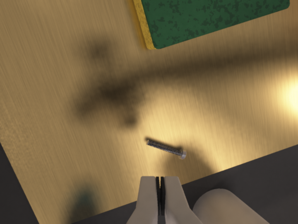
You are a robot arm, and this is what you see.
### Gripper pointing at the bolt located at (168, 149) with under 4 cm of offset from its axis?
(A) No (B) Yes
B

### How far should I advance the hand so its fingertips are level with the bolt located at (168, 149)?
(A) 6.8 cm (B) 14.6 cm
A

